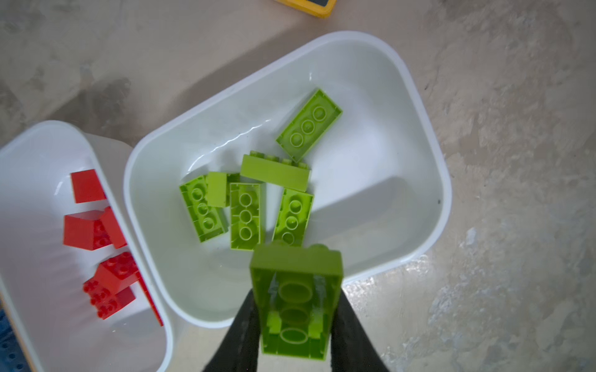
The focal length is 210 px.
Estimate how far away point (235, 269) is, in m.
0.232
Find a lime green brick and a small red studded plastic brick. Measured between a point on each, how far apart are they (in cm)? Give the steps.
Lime green brick: pixel (319, 112), depth ~ 20.5 cm
Small red studded plastic brick: pixel (88, 190), depth ~ 22.3 cm
Offset in the image plane ~ 25.5 cm
Depth offset = 22.3 - 20.5 = 1.8 cm
Distance = sqrt(offset in the image plane**2 + depth offset**2) = sqrt(25.5**2 + 1.8**2) = 25.6 cm
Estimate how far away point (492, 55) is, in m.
0.190
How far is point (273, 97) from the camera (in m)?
0.189
